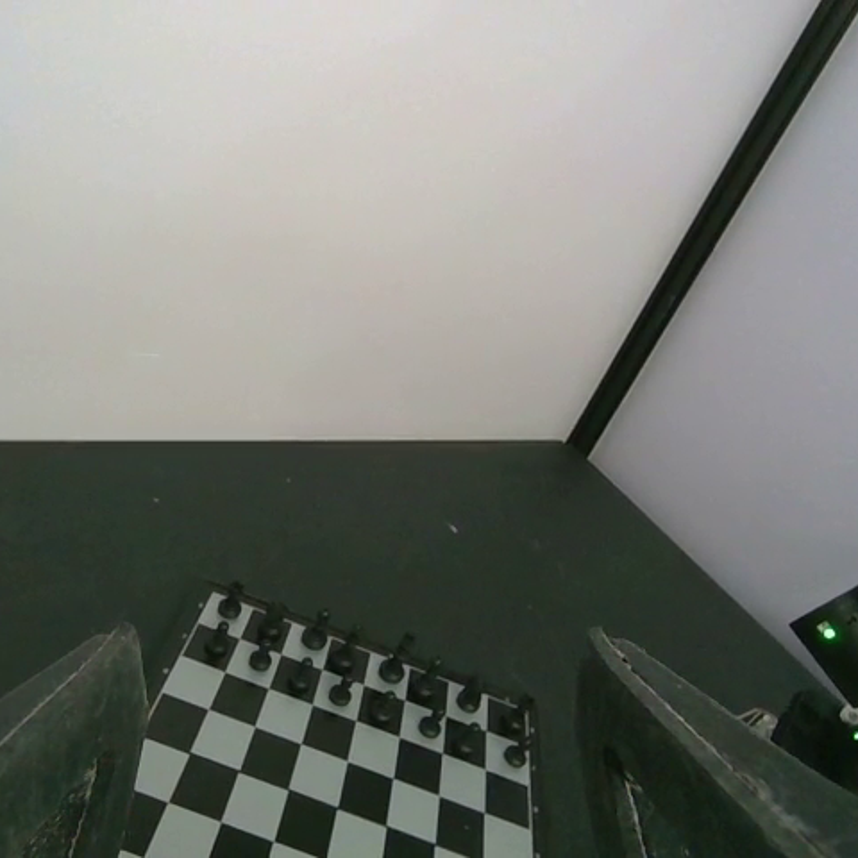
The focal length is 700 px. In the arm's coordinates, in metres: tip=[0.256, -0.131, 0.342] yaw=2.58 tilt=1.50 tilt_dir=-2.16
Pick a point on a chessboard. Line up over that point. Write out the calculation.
Chessboard: at (302, 740)
Going straight down, the gripper lands: below the picture
Gap right in the picture ≈ 0.062 m
Gap up in the picture ≈ 0.223 m
Picture right, in the arm's axes = (cos(yaw), sin(yaw)) = (cos(2.58), sin(2.58)) = (-0.846, 0.533)
Picture up, in the arm's axes = (-sin(yaw), cos(yaw)) = (-0.533, -0.846)
Move = gap right × picture right + gap up × picture up = 0.062 × (-0.846, 0.533) + 0.223 × (-0.533, -0.846) = (-0.171, -0.156) m
New position = tip + move = (0.256, -0.131) + (-0.171, -0.156) = (0.085, -0.287) m
Distance to move = √((-0.171)² + (-0.156)²) = 0.231 m
Lined up already (within 0.02 m)? 0.231 ≥ 0.02, so no
